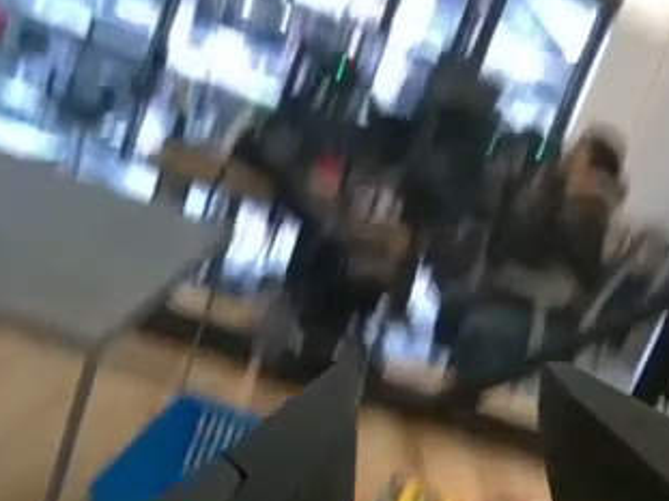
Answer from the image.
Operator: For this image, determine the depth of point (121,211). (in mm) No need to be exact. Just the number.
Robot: 537
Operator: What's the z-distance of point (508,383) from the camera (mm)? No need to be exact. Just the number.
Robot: 727
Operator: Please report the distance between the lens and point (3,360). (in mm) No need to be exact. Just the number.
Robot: 585
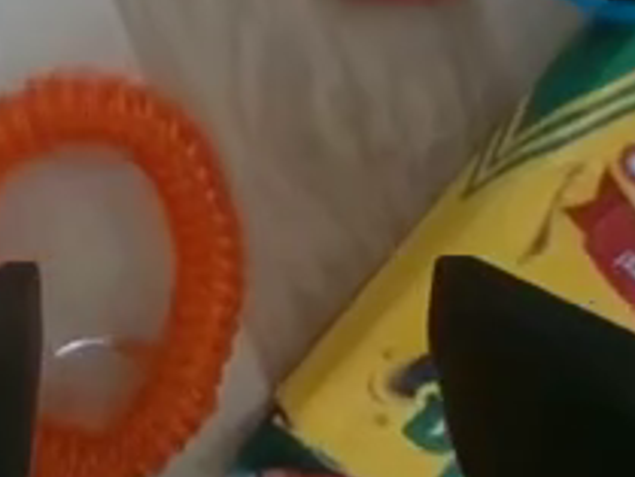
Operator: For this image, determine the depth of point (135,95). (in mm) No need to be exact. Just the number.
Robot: 126
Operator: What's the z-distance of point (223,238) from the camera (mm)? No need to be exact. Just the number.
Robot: 130
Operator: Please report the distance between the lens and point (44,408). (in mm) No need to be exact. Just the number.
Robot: 134
